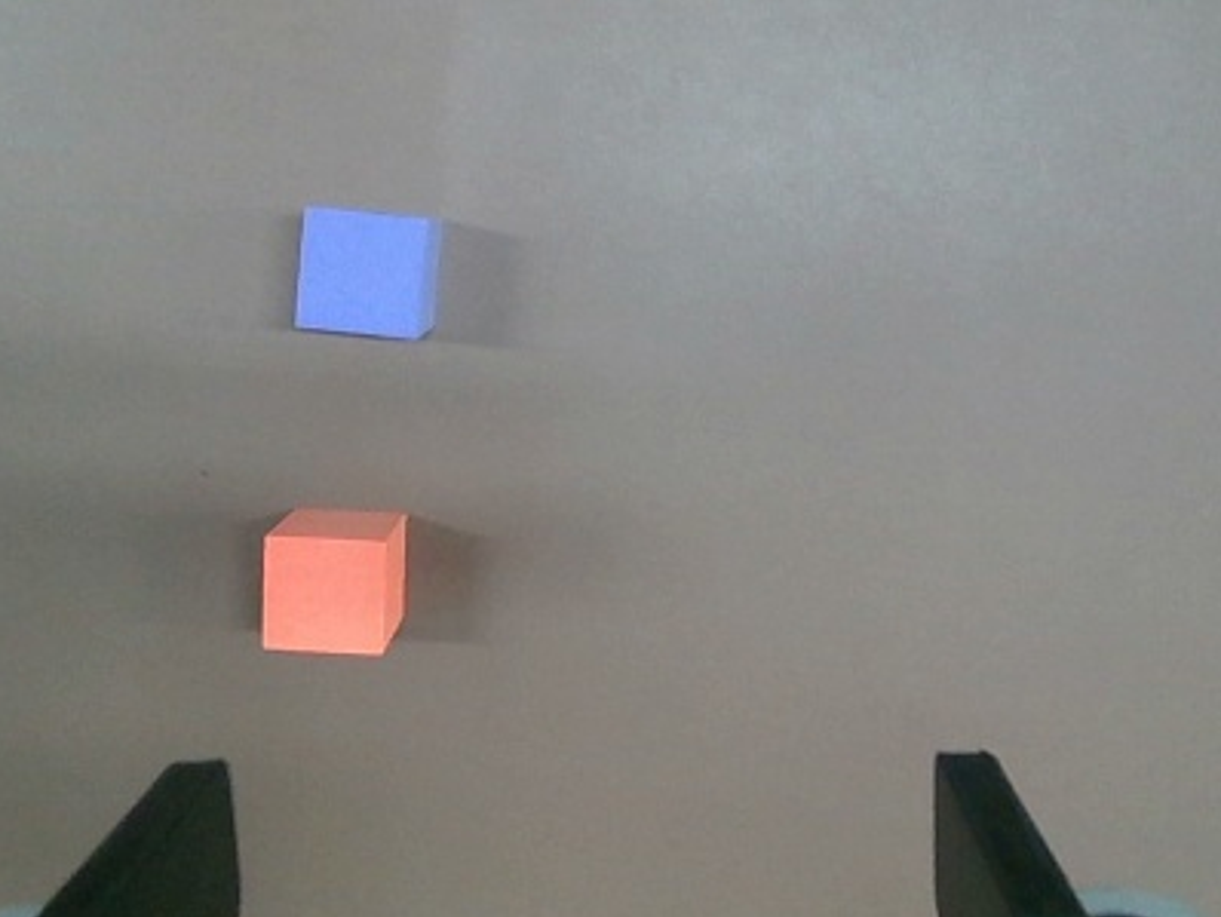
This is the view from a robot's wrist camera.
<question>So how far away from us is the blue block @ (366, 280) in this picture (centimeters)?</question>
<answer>about 58.6 cm</answer>
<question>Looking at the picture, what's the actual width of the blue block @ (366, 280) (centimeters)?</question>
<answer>about 6.6 cm</answer>
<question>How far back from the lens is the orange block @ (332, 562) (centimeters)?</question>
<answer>about 60.2 cm</answer>
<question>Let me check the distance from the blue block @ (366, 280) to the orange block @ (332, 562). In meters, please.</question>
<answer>about 0.145 m</answer>
